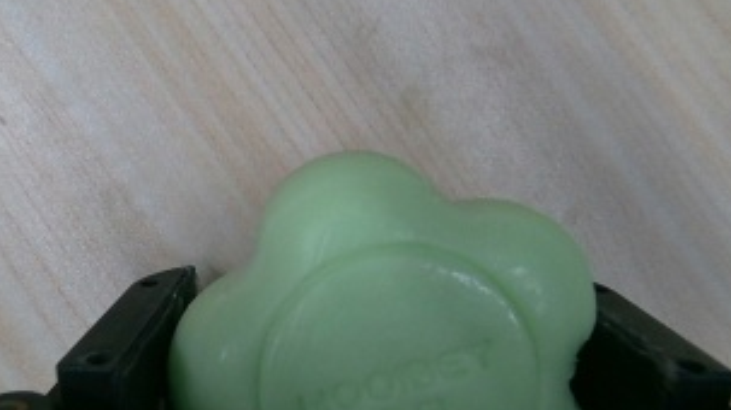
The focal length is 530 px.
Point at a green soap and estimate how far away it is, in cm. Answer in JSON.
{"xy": [375, 350], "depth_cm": 6.5}
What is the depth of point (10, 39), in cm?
10.0
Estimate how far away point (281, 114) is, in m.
0.10
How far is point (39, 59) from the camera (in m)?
0.10
